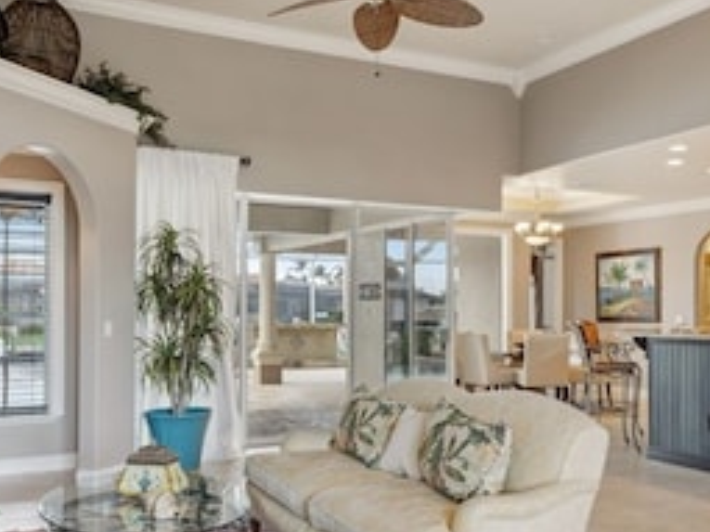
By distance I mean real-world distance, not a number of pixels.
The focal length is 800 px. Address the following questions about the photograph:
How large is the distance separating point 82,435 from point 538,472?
408 centimetres

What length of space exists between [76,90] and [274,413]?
4.21m

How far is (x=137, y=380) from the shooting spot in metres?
6.34

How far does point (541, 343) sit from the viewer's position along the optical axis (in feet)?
27.8

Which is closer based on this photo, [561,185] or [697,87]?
[697,87]

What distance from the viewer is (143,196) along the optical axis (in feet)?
21.7

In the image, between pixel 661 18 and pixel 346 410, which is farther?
pixel 661 18

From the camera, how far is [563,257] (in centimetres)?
1295

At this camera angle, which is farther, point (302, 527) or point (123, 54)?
point (123, 54)

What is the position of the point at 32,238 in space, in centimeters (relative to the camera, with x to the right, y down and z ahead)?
(-254, -19, 681)

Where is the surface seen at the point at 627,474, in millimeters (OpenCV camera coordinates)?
(2171, 1660, 6055)

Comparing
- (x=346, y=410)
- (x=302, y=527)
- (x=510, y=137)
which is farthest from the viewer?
(x=510, y=137)

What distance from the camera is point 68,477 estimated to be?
6282 mm

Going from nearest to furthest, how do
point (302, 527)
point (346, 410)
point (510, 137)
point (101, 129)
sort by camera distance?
point (302, 527) < point (346, 410) < point (101, 129) < point (510, 137)

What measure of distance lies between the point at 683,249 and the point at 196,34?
276 inches

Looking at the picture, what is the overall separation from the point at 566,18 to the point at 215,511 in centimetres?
506

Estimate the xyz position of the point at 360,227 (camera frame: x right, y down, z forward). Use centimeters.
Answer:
(9, -35, 783)

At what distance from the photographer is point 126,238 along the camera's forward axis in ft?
20.4

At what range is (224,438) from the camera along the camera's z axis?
22.3ft

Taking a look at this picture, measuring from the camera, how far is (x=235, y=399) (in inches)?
274

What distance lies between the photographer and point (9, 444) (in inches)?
257

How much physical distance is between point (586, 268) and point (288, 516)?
9502 millimetres

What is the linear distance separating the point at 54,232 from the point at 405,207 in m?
3.08
